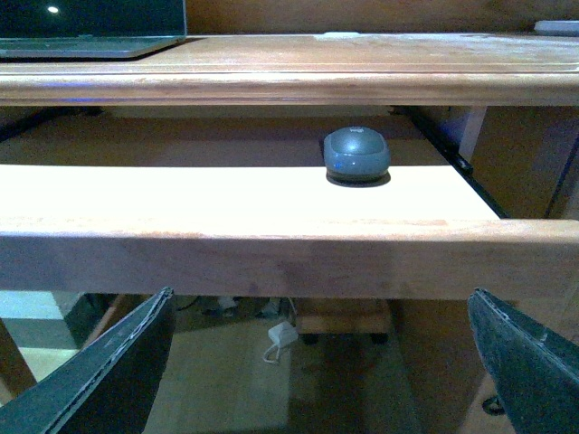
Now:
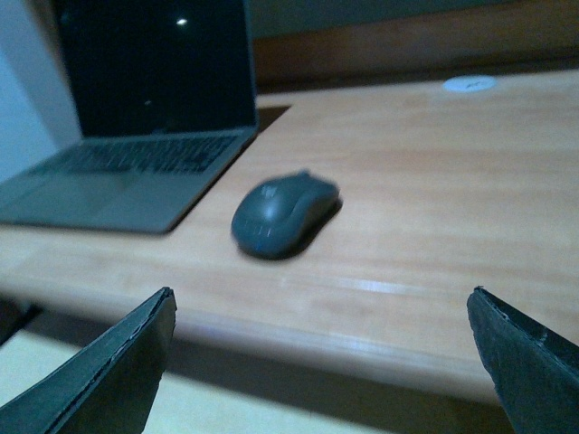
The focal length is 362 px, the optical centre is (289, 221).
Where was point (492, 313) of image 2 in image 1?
on the gripper
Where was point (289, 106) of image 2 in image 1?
[203, 39]
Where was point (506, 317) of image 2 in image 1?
on the gripper
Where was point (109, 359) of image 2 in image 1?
on the gripper
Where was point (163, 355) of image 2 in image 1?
on the gripper
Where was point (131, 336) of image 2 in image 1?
on the gripper
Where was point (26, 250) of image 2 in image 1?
out of view
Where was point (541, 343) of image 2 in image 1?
on the gripper
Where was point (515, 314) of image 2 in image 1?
on the gripper
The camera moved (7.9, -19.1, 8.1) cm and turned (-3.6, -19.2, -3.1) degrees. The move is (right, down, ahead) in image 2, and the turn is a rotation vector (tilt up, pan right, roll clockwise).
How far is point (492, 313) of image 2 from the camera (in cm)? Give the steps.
Same point in image 1: it moves with the camera, so can't triangulate
Depth ≈ 8.9 cm
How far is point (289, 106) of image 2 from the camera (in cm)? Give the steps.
Same point in image 1: (203, 39)
Lens distortion: small
Corrected for the turn = (203, 39) rotated by (3.6, 19.2, 3.1) degrees = (336, 12)
Shift in y = 12 - 106 = -94 px
Pixels from centre = 12 - 221 = -209 px
Depth = (focal length × move down - pixels from centre × move ahead) / shift = (362 × (-19.1) - (-209) × 8.1) / (-94) = (-6914.2 - (-1692.9)) / (-94) = -5221.3 / (-94) = 55.5 cm
